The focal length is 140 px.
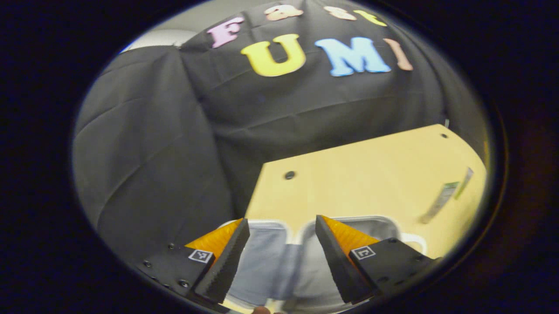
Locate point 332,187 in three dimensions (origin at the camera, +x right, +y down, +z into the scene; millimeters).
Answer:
(200, 118, 494)

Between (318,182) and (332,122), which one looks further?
(332,122)

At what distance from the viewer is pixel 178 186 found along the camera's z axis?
661 millimetres

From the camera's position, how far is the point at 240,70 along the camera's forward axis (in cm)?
73.5

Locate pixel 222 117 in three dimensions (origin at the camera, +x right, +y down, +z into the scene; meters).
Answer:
(-0.436, -0.371, 0.956)

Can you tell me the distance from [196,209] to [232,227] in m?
0.817

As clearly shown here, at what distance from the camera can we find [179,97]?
76.7 cm

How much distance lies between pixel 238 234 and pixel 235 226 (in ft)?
0.063

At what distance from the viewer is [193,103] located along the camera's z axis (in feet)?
2.918

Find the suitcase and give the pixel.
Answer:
(270, 261)

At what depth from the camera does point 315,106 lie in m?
0.777

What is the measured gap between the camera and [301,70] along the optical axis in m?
0.678

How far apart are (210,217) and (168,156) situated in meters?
0.537

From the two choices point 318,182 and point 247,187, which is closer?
point 318,182

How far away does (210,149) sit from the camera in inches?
40.18

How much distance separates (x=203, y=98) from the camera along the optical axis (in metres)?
0.883

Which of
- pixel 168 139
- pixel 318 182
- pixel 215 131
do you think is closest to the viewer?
pixel 318 182

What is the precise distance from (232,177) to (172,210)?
0.658 m
